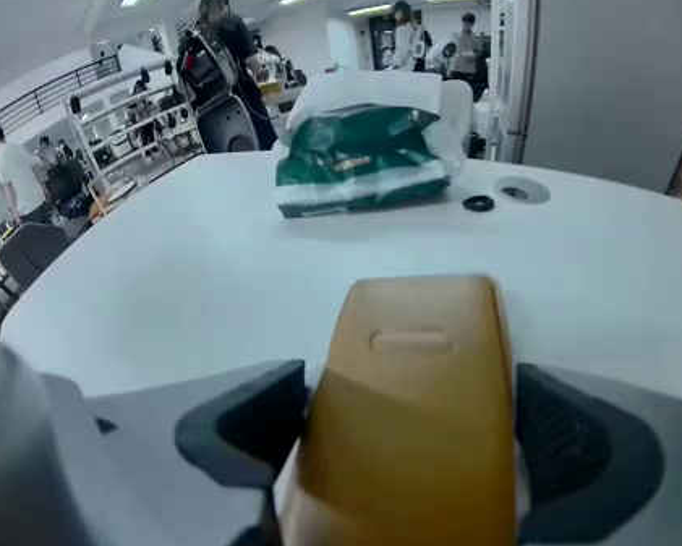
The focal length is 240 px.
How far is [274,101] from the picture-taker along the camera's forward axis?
1.526 meters

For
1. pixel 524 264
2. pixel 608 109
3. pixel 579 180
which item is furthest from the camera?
pixel 608 109

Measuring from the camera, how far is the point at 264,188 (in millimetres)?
322

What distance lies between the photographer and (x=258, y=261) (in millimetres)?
212

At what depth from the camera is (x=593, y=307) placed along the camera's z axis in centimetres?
10.0

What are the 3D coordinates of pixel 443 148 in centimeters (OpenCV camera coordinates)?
(8.8, -11.3, 18.9)

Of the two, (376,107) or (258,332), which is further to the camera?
(376,107)

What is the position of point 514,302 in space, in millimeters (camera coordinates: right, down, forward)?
(102, 20, 123)

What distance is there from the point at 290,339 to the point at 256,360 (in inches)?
0.95

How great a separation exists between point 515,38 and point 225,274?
2.387 feet

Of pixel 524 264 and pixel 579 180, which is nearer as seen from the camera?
pixel 524 264

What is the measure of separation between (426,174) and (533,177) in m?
0.138

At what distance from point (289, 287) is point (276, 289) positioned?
0.010m

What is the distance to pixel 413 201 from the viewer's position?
8.57 inches

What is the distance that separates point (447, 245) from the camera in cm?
16.9

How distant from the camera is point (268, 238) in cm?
23.3

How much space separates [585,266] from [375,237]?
0.165 meters

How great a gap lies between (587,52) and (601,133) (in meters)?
0.216

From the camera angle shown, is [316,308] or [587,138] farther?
[587,138]

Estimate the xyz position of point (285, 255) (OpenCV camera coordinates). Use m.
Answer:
(-0.046, -0.014, 0.209)

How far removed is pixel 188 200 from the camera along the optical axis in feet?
1.230

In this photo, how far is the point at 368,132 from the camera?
190 millimetres

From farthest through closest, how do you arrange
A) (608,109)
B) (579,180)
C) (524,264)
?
(608,109) → (579,180) → (524,264)
